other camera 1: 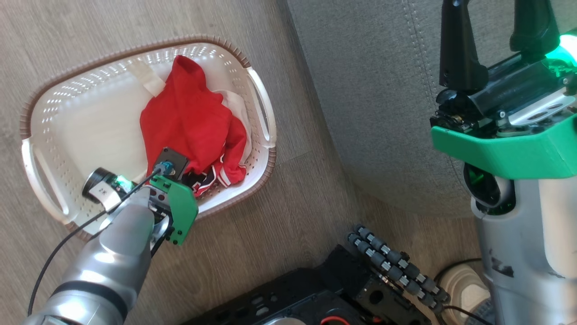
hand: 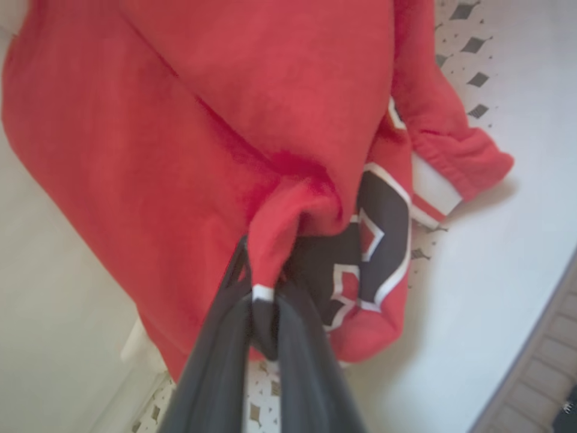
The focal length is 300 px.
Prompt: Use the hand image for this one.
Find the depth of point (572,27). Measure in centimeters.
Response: 9.1

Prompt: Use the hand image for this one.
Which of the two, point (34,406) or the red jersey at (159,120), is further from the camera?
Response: point (34,406)

